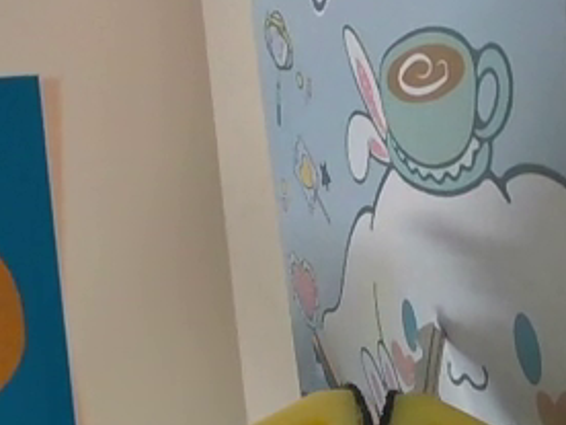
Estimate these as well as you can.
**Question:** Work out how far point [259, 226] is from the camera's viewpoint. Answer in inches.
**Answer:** About 21.3 inches from the camera.

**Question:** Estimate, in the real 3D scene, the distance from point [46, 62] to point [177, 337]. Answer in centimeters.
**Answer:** Roughly 25.8 centimeters in a straight line.

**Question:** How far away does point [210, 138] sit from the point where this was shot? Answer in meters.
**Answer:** 0.723 meters.

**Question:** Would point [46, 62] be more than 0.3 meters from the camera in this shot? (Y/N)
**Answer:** Y

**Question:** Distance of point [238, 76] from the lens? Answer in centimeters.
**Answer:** Roughly 54.6 centimeters from the viewpoint.

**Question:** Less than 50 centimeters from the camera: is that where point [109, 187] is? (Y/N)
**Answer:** N

